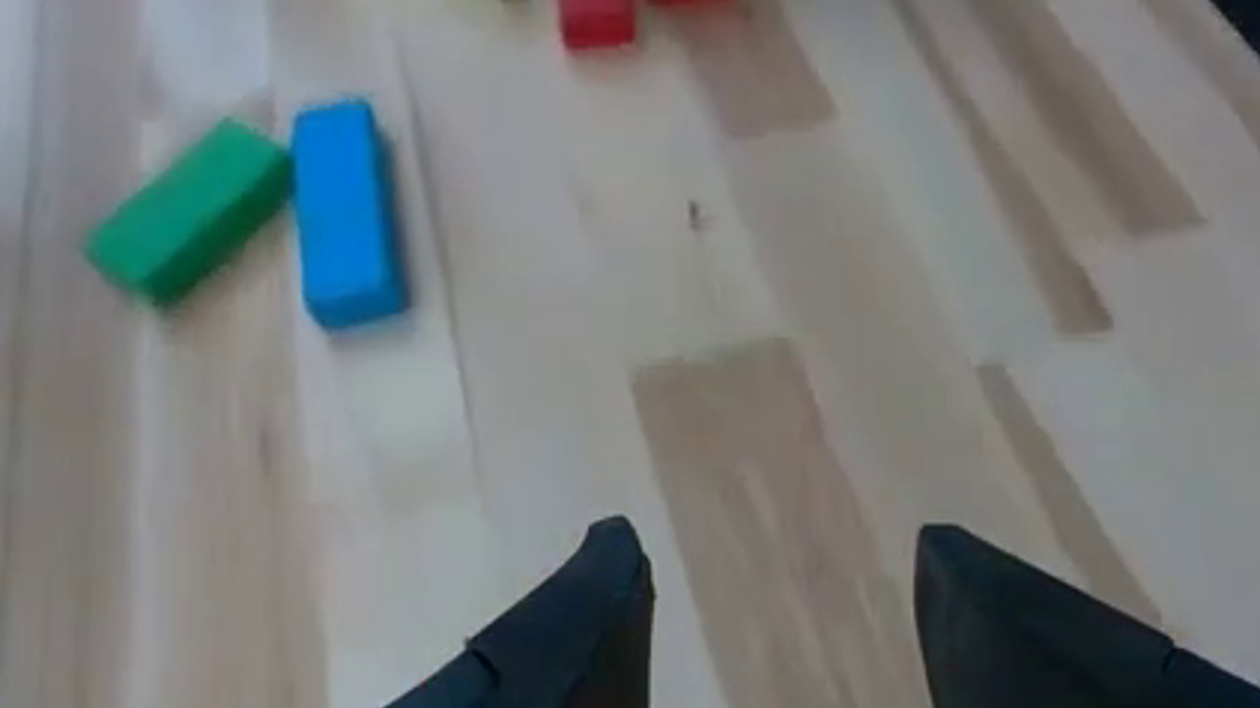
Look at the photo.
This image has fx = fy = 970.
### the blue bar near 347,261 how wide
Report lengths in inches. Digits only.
1.0

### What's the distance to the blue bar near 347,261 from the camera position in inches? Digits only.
10.6

